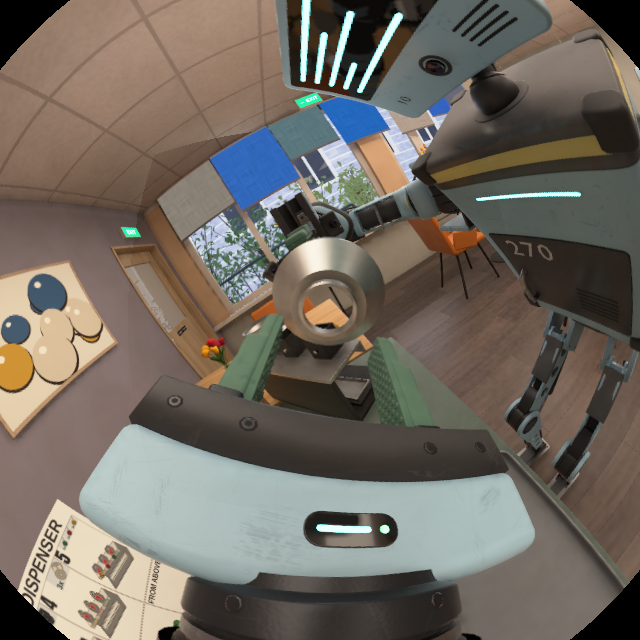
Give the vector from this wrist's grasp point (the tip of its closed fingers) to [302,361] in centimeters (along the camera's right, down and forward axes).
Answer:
(-4.8, 8.9, 44.0)

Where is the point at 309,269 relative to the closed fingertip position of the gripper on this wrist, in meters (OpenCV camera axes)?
(-0.013, -0.053, 0.041)

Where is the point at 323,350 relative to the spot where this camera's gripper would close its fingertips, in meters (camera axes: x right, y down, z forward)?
(0.003, 0.053, 0.370)

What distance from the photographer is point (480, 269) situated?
7.103ft

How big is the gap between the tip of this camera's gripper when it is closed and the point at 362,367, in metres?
0.55

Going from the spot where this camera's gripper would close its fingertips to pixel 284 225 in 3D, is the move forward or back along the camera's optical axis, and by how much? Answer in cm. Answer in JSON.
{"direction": "forward", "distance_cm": 13.3}

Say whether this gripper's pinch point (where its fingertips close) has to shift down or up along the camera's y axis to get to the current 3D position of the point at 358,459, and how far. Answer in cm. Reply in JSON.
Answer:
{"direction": "down", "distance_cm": 2.1}

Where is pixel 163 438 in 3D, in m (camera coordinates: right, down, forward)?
(-0.035, 0.027, 0.043)

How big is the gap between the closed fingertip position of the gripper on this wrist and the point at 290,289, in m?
0.07

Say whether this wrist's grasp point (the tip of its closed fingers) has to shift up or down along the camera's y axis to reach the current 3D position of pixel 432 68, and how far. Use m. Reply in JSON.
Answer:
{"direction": "up", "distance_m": 0.294}

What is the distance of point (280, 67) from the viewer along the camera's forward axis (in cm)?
125.4

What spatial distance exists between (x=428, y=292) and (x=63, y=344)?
9.904ft

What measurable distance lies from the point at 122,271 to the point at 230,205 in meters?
1.44

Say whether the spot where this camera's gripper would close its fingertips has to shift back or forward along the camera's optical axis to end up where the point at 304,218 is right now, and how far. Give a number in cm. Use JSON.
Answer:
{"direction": "forward", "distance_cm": 12.9}

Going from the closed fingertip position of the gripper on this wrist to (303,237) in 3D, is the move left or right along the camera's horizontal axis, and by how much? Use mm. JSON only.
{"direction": "left", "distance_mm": 20}

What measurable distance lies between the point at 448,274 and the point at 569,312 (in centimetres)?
239.9

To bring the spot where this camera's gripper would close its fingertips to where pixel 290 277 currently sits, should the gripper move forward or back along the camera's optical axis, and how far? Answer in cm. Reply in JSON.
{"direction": "forward", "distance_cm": 5.1}

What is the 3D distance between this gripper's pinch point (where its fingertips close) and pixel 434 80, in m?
0.33

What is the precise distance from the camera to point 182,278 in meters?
2.72

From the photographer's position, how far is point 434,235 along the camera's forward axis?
1.81 metres
